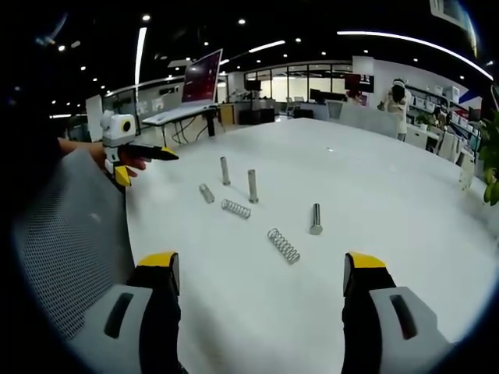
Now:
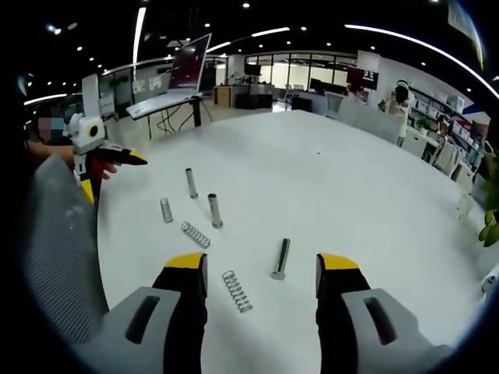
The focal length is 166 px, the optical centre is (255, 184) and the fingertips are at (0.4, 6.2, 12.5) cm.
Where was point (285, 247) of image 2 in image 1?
[316, 209]
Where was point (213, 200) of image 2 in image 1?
[251, 176]
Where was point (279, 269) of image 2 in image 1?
[316, 223]
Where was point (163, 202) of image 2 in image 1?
[202, 187]
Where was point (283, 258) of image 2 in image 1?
[317, 216]
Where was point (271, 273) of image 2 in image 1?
[309, 229]
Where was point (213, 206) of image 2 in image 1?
[251, 183]
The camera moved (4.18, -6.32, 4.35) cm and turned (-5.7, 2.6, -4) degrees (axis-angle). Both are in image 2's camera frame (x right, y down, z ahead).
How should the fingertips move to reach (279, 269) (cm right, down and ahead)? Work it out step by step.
Match in image 1: (316, 223)
Lens distortion: too large to triangulate
Estimated depth ≈ 17.7 cm
Right of the camera ≈ 2.8 cm
Down from the camera ≈ 10.1 cm
Offset = (right, down, depth) - fingertips = (2.8, 10.1, 17.7) - (0.4, 6.2, 12.5) = (2.4, 3.9, 5.2) cm
If I closed now, would that point be between the fingertips? no
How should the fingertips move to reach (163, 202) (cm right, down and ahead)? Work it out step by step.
Match in image 1: (202, 187)
Lens distortion: large, but it has little effect on this depth
Corrected for the turn = (202, 187) rotated by (5.7, -2.6, 4) degrees = (194, 166)
Disparity in y = 166 - 202 = -36 px
Pixels from centre = 166 - 184 = -18 px
Depth = (focal length · move down - pixels from centre · move ahead) / disparity = (166 · (-6.32) - (-18) · 4.35) / (-36) = (-1049.12 - (-78.3)) / (-36) = -970.82 / (-36) = 27.0 cm
Right of the camera ≈ -17.0 cm
Down from the camera ≈ 3.3 cm
Offset = (right, down, depth) - fingertips = (-17.0, 3.3, 27.0) - (0.4, 6.2, 12.5) = (-17.4, -2.9, 14.5) cm
If I closed now, would that point be between the fingertips? no
